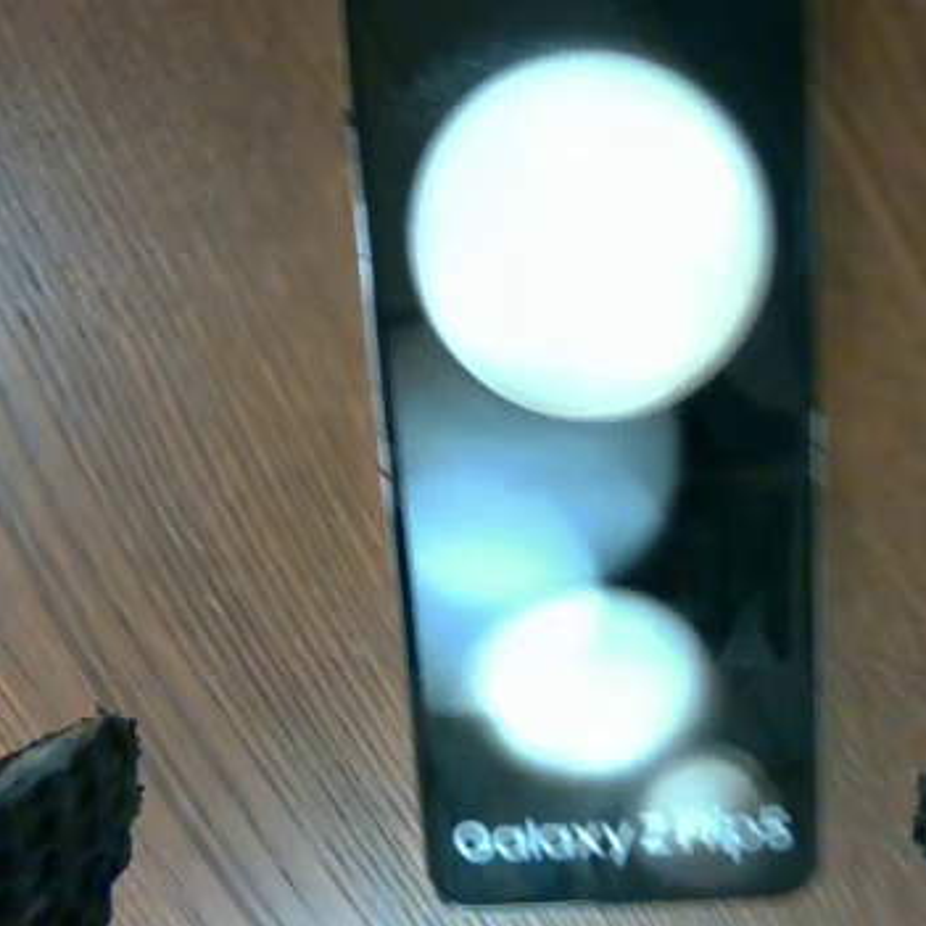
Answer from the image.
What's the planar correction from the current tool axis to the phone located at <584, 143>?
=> 0.3 inches right, 2.3 inches up
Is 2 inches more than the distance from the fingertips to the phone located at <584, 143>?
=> no
